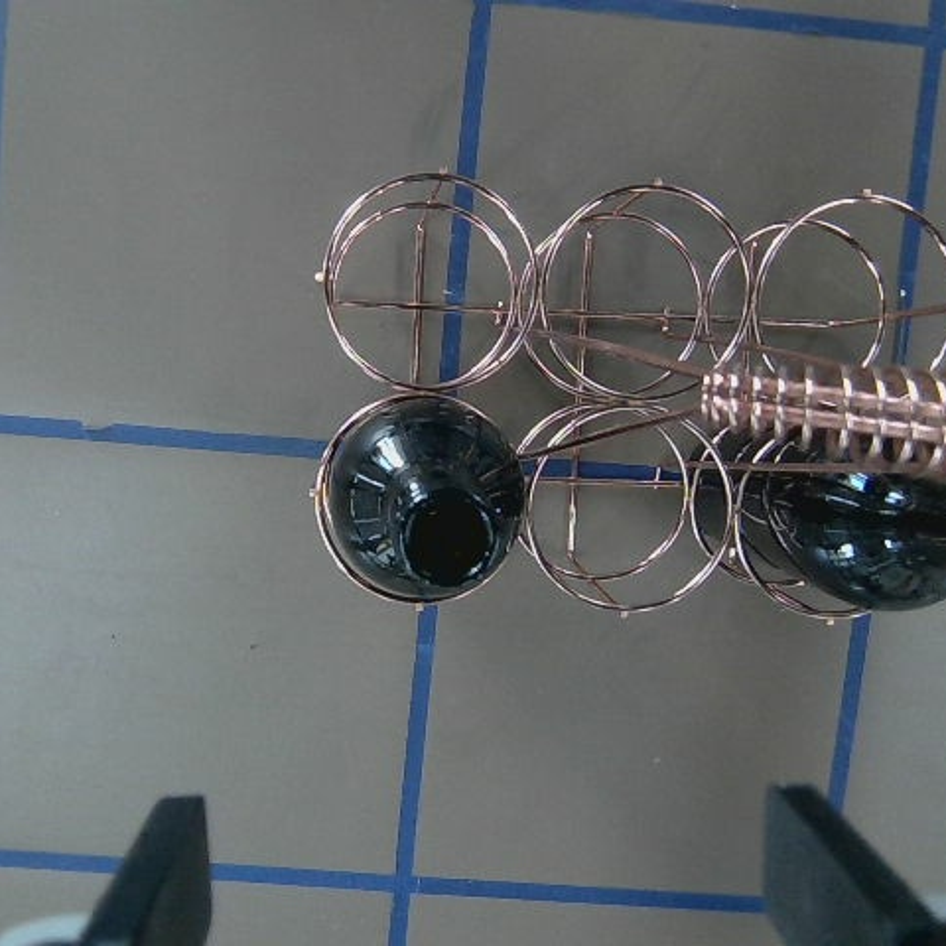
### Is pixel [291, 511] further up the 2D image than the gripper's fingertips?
yes

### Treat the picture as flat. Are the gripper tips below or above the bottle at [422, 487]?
below

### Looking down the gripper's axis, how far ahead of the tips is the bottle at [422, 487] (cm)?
8.3 cm

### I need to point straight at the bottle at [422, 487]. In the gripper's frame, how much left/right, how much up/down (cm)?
left: 1.0 cm / up: 4.8 cm

